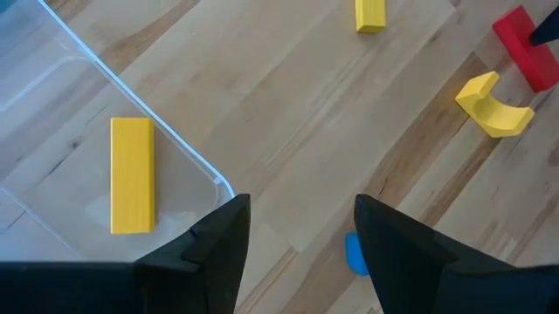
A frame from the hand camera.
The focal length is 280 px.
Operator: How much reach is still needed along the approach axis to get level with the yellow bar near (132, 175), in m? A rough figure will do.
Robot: Around 0.10 meters forward.
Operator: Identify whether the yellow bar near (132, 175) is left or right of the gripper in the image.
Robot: Pretty sure it's left.
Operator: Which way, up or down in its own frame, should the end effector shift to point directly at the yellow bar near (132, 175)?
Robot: It's down in the gripper's frame.
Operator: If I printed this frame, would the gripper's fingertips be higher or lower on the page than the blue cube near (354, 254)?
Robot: The gripper's fingertips are higher in the frame.
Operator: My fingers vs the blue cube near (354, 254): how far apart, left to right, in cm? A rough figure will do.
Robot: Around 6 centimeters to the right.
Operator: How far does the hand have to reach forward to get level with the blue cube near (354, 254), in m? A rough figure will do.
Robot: Approximately 0.12 meters.
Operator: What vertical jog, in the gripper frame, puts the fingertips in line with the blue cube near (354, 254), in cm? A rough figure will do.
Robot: You'd move 12 centimeters down.
